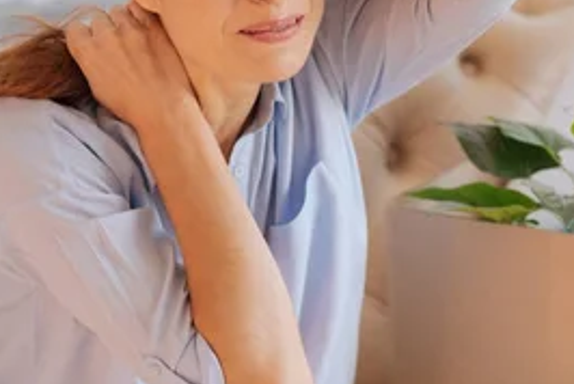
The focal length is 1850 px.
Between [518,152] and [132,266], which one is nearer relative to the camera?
[132,266]

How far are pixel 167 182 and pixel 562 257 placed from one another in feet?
1.19

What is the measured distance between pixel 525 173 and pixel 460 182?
6.2 inches

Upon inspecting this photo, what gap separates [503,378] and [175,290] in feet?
1.27

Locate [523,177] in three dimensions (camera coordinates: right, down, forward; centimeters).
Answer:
(21, -1, 160)

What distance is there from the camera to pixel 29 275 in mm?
1446

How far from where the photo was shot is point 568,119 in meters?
1.74

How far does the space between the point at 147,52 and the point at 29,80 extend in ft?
0.31

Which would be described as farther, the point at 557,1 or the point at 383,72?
the point at 557,1

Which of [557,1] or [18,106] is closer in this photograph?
[18,106]

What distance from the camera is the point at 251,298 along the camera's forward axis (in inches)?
54.4

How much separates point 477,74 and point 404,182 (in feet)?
0.53

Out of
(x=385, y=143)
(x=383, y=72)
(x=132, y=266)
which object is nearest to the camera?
(x=132, y=266)

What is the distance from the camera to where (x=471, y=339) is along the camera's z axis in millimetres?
1654

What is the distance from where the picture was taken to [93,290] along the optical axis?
1345mm

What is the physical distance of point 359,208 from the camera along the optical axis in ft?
5.18

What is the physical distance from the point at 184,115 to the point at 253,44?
0.25 ft

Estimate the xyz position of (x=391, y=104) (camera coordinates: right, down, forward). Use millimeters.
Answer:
(112, -94, 1983)

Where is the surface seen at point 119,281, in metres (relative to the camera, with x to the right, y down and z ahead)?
(-0.12, 0.06, 1.34)

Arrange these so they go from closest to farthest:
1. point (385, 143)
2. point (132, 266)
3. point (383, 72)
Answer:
point (132, 266) < point (383, 72) < point (385, 143)

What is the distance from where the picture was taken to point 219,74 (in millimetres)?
1443

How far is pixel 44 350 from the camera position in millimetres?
1507

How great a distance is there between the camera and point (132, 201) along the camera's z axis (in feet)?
4.76
